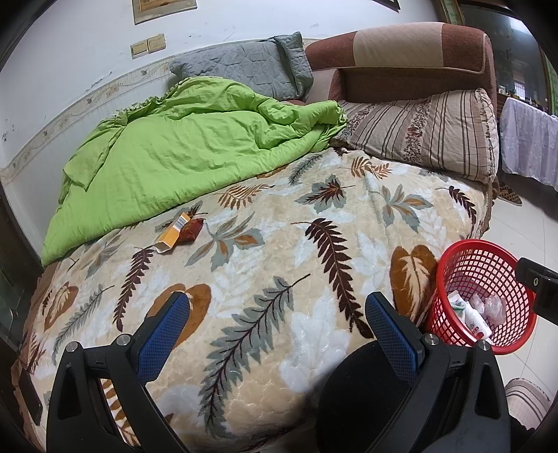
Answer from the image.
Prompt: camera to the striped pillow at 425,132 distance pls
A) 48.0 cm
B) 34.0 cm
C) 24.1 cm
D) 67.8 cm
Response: A

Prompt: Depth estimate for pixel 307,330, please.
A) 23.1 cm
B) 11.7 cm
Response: A

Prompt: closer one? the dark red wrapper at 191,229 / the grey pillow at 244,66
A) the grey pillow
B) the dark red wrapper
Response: B

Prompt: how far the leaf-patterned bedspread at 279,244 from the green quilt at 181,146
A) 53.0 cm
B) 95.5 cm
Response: A

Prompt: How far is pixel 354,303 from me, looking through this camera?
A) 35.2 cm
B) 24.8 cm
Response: B

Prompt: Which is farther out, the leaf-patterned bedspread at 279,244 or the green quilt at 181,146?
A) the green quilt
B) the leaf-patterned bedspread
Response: A

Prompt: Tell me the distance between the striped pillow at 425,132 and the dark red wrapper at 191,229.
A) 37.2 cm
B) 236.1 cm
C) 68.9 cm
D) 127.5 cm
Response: C

